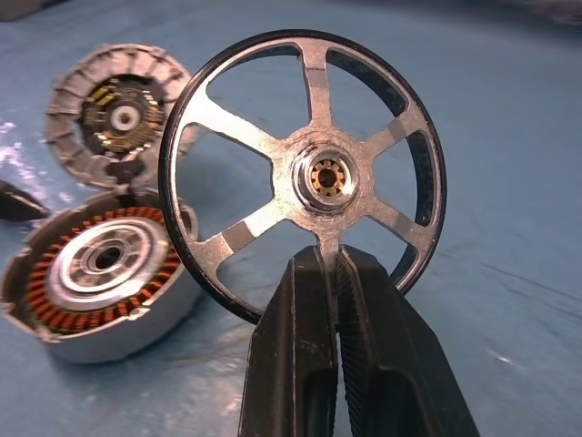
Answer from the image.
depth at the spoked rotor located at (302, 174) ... 101 mm.
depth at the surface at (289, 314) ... 70 mm.
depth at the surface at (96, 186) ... 212 mm.
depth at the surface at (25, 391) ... 170 mm.
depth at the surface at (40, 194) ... 276 mm.
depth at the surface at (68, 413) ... 160 mm.
